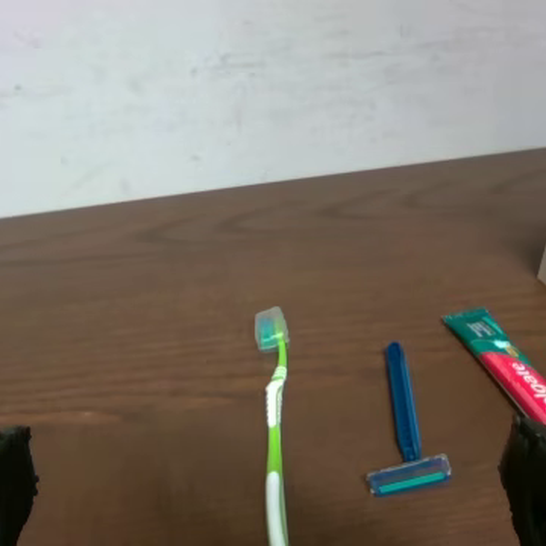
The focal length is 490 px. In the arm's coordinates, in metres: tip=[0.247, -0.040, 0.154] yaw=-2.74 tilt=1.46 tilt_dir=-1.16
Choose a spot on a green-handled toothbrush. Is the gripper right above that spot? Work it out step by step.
Green-handled toothbrush: pixel (270, 320)
Where the gripper would land: below the image
Offset right in the image ≈ 0.002 m
Offset up in the image ≈ 0.234 m
Image right, in the arm's axes = (cos(yaw), sin(yaw)) = (cos(-2.74), sin(-2.74)) = (-0.920, -0.391)
Image up, in the arm's axes = (-sin(yaw), cos(yaw)) = (0.391, -0.920)
Move = offset right × image right + offset up × image up = 0.002 × (-0.920, -0.391) + 0.234 × (0.391, -0.920) = (0.090, -0.216) m
Goal = tip + move = (0.247, -0.040) + (0.090, -0.216) = (0.337, -0.256) m
Length of the move = √(0.090² + (-0.216)²) = 0.234 m
Lined up (within 0.02 m)? 0.234 ≥ 0.02, so no
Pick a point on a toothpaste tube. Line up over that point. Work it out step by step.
Toothpaste tube: pixel (472, 325)
Where the gripper would land: below the image
Offset right in the image ≈ 0.146 m
Offset up in the image ≈ 0.215 m
Image right, in the arm's axes = (cos(yaw), sin(yaw)) = (cos(-2.74), sin(-2.74)) = (-0.920, -0.391)
Image up, in the arm's axes = (-sin(yaw), cos(yaw)) = (0.391, -0.920)
Move = offset right × image right + offset up × image up = 0.146 × (-0.920, -0.391) + 0.215 × (0.391, -0.920) = (-0.050, -0.255) m
Goal = tip + move = (0.247, -0.040) + (-0.050, -0.255) = (0.197, -0.295) m
Length of the move = √((-0.050)² + (-0.255)²) = 0.260 m
Lined up already (within 0.02 m)? 0.260 ≥ 0.02, so no
